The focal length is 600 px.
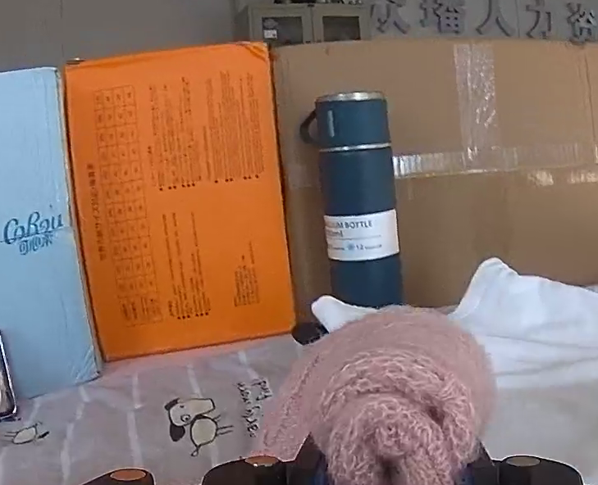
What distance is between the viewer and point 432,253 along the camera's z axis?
61.7cm

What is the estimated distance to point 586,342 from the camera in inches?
15.17

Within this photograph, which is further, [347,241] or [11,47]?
[11,47]

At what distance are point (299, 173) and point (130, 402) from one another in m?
0.270

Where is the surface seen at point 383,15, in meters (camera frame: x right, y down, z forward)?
(0.583, -1.684, 4.297)

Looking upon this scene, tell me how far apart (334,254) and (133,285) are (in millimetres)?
194

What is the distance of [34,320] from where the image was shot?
0.488 meters

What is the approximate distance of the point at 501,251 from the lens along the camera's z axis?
62.8cm

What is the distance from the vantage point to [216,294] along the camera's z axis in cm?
58.6

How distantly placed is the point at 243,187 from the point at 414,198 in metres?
0.170

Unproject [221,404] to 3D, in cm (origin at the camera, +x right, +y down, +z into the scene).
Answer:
(-5.1, 10.3, 38.4)

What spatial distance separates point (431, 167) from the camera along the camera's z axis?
23.68 inches

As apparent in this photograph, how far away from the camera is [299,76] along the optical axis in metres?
0.580

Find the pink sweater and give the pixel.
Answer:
(400, 399)

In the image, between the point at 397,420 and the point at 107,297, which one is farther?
the point at 107,297

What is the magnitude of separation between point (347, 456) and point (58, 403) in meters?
0.417

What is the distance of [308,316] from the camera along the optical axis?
1.989 feet

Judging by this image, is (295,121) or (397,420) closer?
(397,420)
